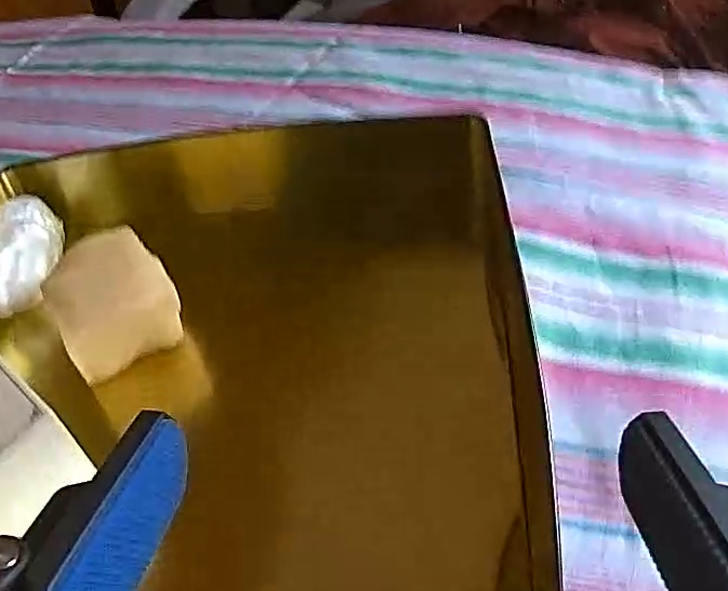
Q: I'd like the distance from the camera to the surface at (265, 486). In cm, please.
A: 25 cm, roughly.
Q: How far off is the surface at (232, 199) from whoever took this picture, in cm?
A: 35 cm, roughly.
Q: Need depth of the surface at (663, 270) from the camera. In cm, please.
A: Roughly 29 cm from the viewpoint.
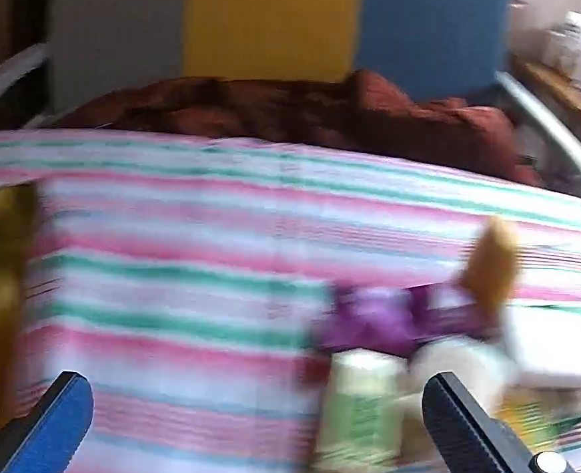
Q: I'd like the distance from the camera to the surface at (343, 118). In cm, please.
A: 69 cm, roughly.
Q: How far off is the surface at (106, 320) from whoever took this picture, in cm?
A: 25 cm, roughly.
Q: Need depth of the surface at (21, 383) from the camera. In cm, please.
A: Roughly 16 cm from the viewpoint.
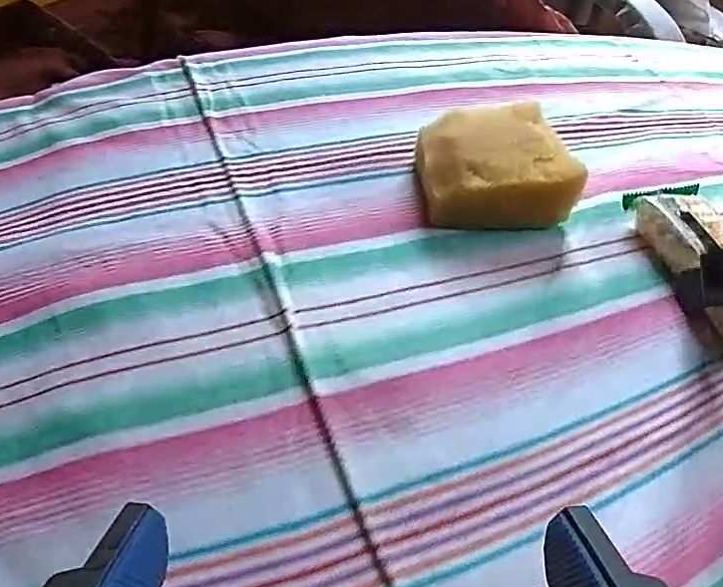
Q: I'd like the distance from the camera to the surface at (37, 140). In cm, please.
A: 29 cm, roughly.
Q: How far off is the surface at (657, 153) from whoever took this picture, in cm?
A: 35 cm, roughly.
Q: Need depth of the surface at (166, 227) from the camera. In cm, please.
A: Roughly 25 cm from the viewpoint.
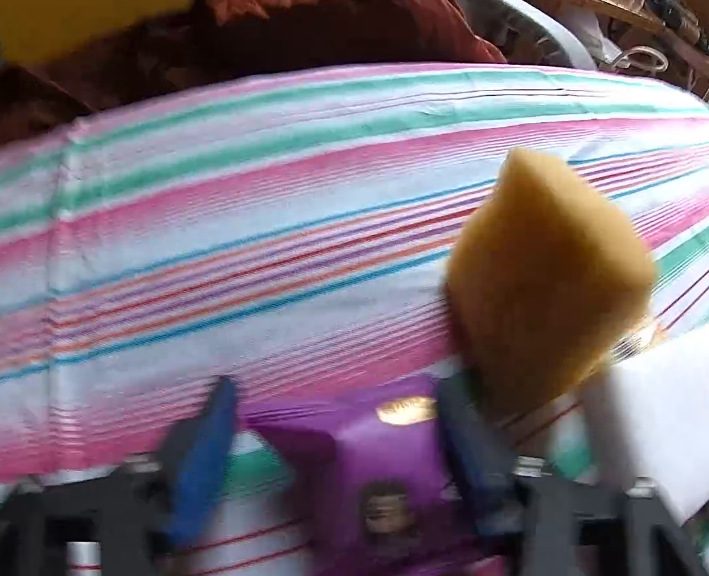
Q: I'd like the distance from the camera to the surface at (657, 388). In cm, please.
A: 10 cm, roughly.
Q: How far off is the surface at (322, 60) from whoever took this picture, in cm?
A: 30 cm, roughly.
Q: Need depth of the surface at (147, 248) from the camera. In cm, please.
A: Roughly 15 cm from the viewpoint.
